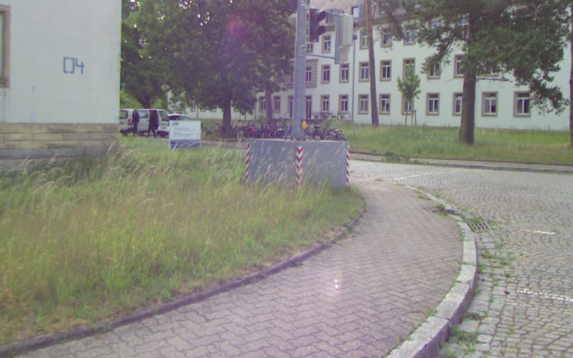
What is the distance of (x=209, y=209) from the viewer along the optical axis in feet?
24.0

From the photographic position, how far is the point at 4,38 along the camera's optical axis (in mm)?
14793

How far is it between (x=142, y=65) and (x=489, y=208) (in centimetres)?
4390

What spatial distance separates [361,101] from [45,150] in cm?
4881

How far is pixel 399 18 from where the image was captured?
45250 mm

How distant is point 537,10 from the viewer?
2457 centimetres

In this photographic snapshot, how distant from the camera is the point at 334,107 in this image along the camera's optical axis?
64.3 metres

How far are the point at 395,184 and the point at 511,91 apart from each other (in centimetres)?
4035

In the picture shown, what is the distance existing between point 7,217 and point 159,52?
80.0 feet

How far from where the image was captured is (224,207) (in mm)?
6971

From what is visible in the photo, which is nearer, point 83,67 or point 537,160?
point 83,67

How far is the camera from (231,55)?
1235 inches

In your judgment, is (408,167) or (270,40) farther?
(270,40)

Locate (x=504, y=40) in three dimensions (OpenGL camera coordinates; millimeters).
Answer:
(7994, 4897, -20126)

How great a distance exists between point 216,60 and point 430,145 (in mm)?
13123

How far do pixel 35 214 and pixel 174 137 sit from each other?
1323 centimetres

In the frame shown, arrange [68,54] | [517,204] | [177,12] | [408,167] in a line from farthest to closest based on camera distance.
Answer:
1. [177,12]
2. [408,167]
3. [68,54]
4. [517,204]

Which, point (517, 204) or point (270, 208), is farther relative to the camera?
point (517, 204)

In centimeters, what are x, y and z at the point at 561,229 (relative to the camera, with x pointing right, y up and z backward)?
(410, -71, -851)

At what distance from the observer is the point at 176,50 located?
29.2 m

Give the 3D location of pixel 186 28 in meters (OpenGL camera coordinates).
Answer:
(-5.53, 8.00, -29.32)

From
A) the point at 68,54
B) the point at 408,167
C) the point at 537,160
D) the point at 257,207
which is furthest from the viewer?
the point at 537,160

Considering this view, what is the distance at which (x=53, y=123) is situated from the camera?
1602 centimetres
